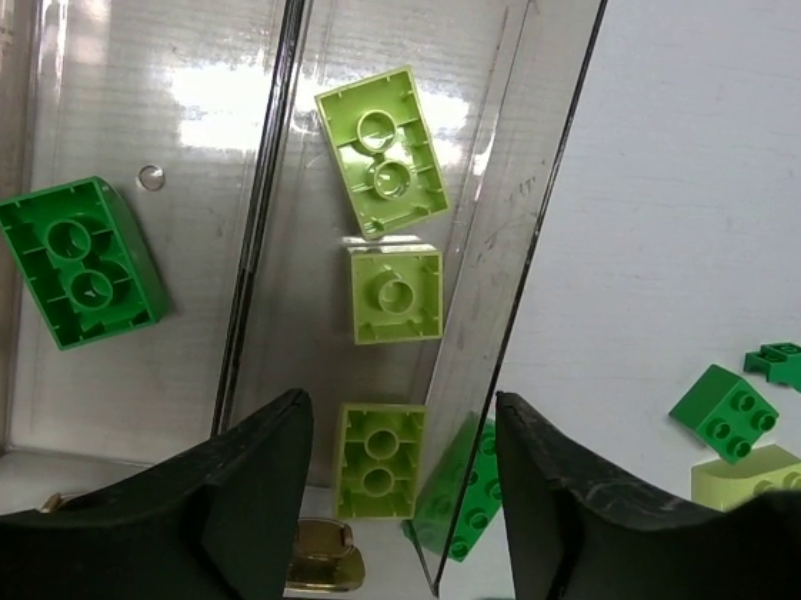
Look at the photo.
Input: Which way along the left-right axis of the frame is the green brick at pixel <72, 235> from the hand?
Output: left
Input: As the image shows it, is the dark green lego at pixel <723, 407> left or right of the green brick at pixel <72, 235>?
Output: right
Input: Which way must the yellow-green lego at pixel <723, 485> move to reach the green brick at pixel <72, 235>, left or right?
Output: left
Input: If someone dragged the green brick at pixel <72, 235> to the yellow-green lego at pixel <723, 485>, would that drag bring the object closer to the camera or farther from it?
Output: farther
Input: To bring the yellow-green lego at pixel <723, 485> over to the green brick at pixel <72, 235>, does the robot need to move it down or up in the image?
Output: up
